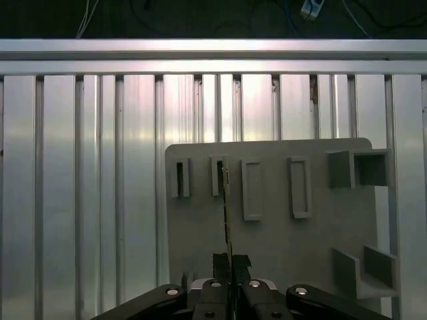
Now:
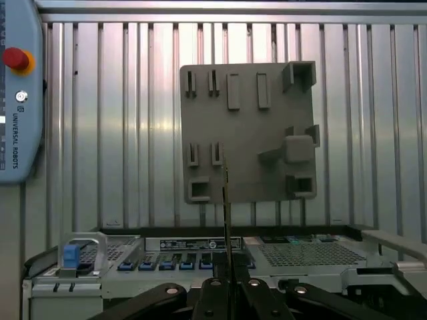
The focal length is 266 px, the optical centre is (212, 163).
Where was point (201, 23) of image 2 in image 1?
[200, 74]
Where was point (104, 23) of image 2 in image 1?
[45, 75]
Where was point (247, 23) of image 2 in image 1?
[273, 74]
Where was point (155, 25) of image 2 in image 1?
[127, 77]
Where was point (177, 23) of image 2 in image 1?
[161, 74]
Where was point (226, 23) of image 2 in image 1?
[239, 74]
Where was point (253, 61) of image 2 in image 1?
[281, 133]
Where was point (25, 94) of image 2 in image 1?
out of view
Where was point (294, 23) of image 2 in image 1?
[345, 74]
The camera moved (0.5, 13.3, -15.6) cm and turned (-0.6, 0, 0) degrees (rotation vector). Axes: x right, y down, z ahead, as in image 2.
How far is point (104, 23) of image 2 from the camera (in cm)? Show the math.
Same point in image 1: (45, 75)
Lens distortion: small
With the camera's turn undone = (45, 75) rotated by (0.6, 0, 0) degrees = (44, 72)
Disparity in x = 44 − 104 = -60 px
Pixels from centre = 44 − 212 = -168 px
Depth = (focal length × move right − pixels from centre × move ahead) / disparity = (266 × 0.5 − (-168) × (-15.6)) / (-60) = (133 − 2620.8) / (-60) = -2487.8 / (-60) = 41.5 cm
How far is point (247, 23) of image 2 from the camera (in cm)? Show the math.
Same point in image 1: (273, 74)
Lens distortion: small
With the camera's turn undone = (273, 74) rotated by (0.6, 0, 0) degrees = (273, 71)
Disparity in y = 71 − 23 = 48 px
Pixels from centre = 71 − 163 = -92 px
Depth = (focal length × move down − pixels from centre × move ahead) / disparity = (266 × 13.3 − (-92) × (-15.6)) / 48 = (3537.8 − 1435.2) / 48 = 2102.6 / 48 = 43.8 cm
